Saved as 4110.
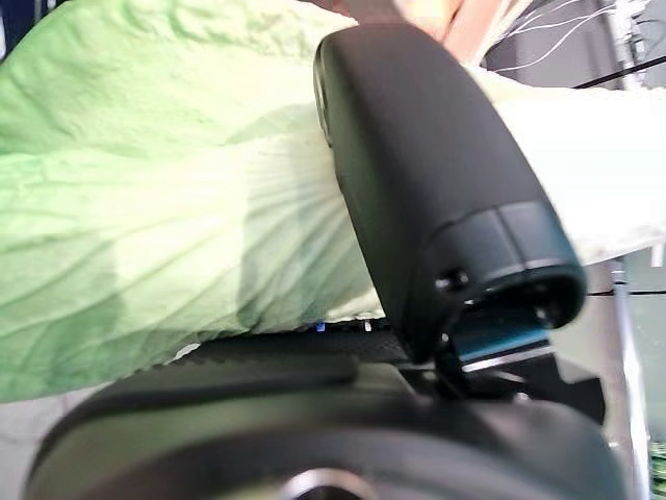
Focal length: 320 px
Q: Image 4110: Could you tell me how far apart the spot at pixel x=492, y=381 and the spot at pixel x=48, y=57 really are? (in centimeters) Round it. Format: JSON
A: {"value_cm": 16}
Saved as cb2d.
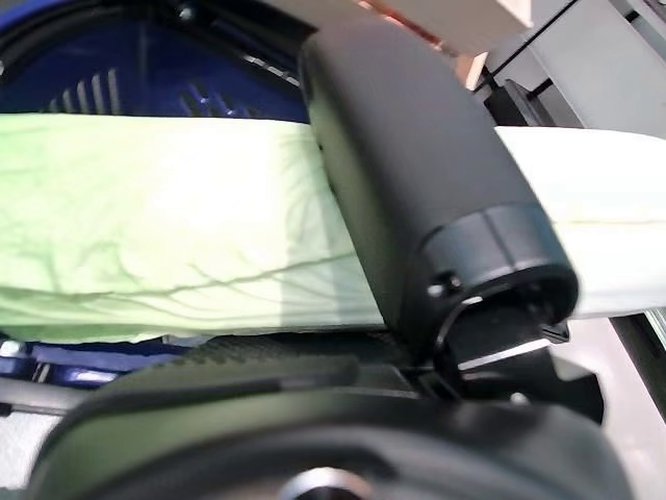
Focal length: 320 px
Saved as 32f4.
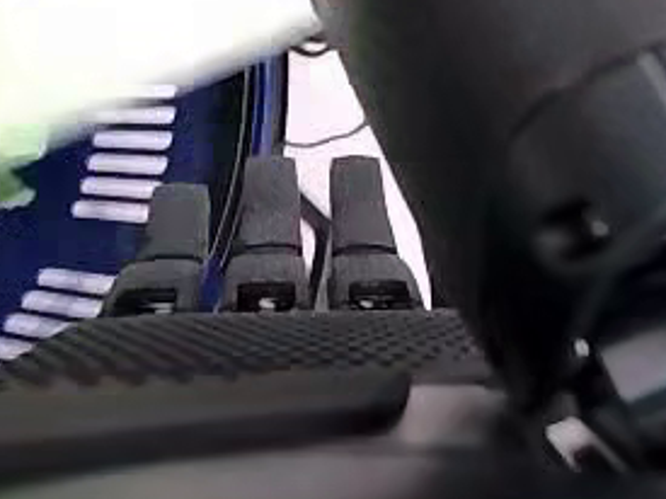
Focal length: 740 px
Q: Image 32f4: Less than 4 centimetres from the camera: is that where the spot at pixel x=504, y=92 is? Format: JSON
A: {"value": false}
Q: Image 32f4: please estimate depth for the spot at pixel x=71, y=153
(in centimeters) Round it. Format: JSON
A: {"value_cm": 42}
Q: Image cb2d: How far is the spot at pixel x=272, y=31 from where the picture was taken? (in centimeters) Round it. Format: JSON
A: {"value_cm": 29}
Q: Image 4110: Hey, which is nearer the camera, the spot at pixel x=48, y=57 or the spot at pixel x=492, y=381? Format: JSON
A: {"value": "spot at pixel x=492, y=381"}
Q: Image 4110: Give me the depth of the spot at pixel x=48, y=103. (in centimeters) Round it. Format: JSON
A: {"value_cm": 11}
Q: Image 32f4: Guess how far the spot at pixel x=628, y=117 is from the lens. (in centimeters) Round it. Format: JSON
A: {"value_cm": 5}
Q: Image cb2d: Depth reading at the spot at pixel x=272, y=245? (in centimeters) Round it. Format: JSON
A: {"value_cm": 9}
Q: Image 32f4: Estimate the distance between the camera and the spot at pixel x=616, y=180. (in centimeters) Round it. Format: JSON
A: {"value_cm": 5}
